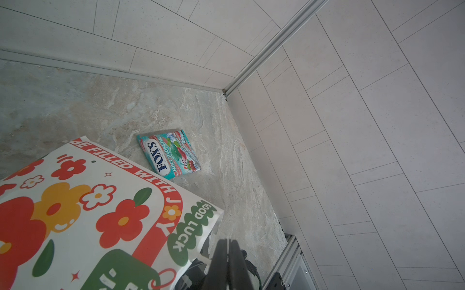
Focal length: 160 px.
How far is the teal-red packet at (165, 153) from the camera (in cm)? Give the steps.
True size ~ 13.9 cm
Edge pixels: (149, 162), (189, 142)
Apparent size = sqrt((189 - 149)**2 + (162 - 142)**2) = 45 px
Distance = focal length * true size / apparent size = 160 * 13.9 / 45 = 49.4 cm
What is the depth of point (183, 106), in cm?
58.8
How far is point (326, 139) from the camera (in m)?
0.606
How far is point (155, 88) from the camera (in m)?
0.533
